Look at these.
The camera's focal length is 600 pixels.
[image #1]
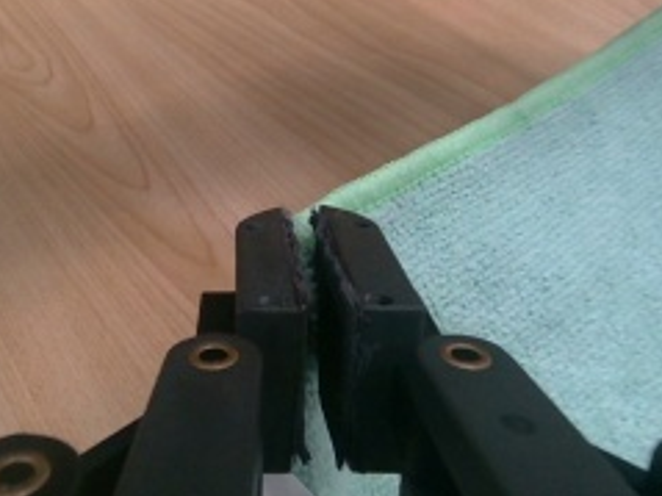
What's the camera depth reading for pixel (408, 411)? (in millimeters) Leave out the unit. 77
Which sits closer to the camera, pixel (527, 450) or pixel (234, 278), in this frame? pixel (527, 450)
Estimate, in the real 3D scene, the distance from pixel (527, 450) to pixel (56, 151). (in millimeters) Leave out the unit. 193
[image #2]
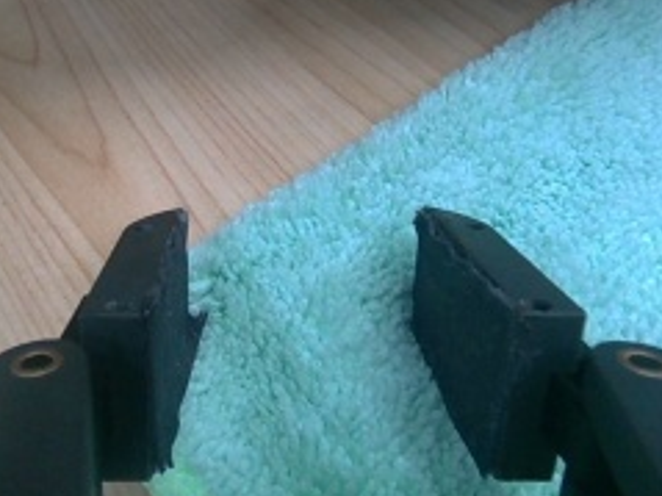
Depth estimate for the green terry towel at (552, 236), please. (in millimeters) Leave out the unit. 106
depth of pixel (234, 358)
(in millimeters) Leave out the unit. 91
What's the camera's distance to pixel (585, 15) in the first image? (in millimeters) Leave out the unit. 274
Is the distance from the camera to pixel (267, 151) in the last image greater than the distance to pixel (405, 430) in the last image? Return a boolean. true
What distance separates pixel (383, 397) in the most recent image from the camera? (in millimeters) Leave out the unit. 90
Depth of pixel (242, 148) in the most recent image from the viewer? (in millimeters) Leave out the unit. 133
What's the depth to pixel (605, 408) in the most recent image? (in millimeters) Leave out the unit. 67
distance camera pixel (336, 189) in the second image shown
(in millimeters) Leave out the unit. 112
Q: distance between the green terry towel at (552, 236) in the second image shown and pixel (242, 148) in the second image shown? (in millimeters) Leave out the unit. 66
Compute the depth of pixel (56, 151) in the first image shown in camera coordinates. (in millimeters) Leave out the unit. 204
